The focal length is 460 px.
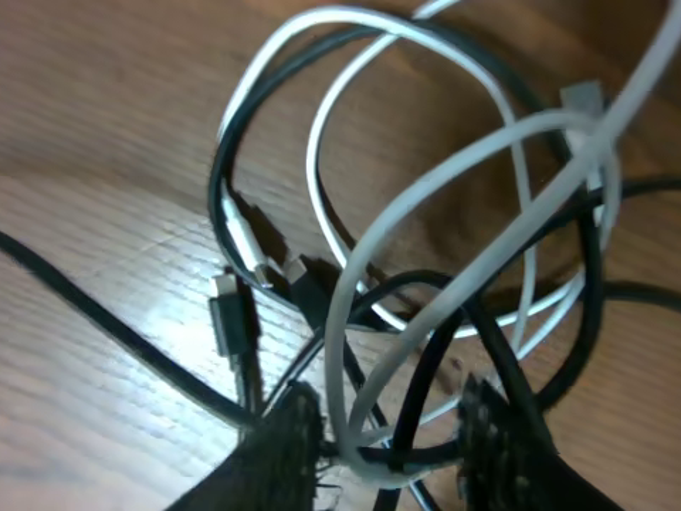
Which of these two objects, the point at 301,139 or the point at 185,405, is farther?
the point at 185,405

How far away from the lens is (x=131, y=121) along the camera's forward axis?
0.15 meters

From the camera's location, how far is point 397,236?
0.502ft

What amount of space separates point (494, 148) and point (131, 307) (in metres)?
0.13

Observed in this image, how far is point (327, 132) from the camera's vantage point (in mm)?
149

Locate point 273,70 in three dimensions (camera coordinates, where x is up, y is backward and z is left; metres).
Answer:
(0.058, -0.146, 0.021)

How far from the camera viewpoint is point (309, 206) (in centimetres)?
15.4

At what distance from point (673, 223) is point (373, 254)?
0.10 m

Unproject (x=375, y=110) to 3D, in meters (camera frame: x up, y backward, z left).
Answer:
(0.046, -0.146, -0.011)

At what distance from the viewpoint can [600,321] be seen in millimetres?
150

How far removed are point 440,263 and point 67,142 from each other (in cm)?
12.8

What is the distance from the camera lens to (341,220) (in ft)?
0.51

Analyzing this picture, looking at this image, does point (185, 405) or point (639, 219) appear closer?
point (639, 219)

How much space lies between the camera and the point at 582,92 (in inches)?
5.46

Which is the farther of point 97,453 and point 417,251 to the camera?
point 97,453

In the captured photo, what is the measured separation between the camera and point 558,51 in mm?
138

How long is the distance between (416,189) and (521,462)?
0.10 m

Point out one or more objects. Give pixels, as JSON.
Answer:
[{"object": "white strand", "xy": [342, 19]}, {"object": "black strand", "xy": [58, 290]}]
